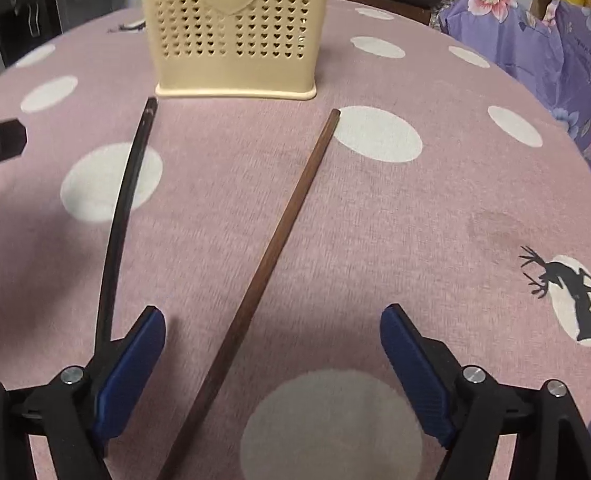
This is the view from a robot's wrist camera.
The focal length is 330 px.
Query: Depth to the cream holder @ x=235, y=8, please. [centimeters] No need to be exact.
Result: 17 cm, roughly.
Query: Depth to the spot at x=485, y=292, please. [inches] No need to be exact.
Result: It's 6 in away.
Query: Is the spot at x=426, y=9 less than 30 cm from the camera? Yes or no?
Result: No.
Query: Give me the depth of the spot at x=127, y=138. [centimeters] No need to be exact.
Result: Approximately 20 cm.
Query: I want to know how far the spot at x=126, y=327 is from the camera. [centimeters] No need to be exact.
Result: Approximately 12 cm.
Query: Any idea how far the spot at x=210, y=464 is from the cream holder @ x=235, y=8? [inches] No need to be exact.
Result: Just about 10 in.
